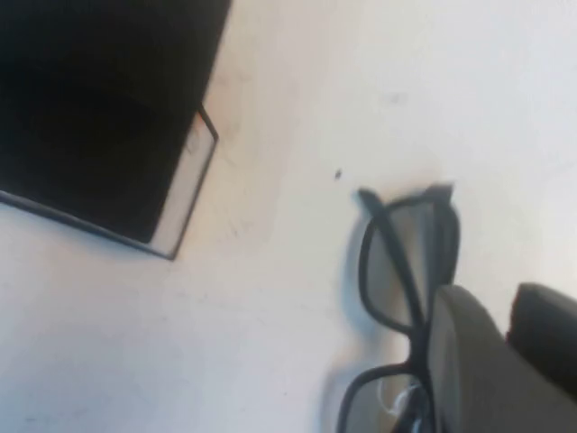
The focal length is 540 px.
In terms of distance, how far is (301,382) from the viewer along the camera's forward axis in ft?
0.879

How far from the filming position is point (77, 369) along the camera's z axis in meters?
0.278

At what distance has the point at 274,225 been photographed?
0.927ft

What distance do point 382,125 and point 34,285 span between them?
0.660ft

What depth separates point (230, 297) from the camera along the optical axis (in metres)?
0.278

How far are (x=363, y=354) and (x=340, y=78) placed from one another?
145mm

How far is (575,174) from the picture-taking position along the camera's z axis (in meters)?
0.273

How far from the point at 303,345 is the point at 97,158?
0.440 ft

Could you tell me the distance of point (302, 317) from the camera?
273 mm

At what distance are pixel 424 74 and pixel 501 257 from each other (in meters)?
0.102

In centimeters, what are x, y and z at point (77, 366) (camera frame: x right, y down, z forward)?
(-10.3, 7.3, 27.8)

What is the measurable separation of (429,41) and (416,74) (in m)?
0.019

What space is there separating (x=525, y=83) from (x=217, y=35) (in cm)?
15.8

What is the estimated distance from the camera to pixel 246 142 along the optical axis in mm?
290

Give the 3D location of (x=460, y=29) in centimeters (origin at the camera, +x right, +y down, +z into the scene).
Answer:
(9.4, -10.2, 28.8)

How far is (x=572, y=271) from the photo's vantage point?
0.265 m

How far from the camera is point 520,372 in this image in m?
0.079

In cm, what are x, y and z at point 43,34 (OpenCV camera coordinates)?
(-11.4, -9.0, 26.2)
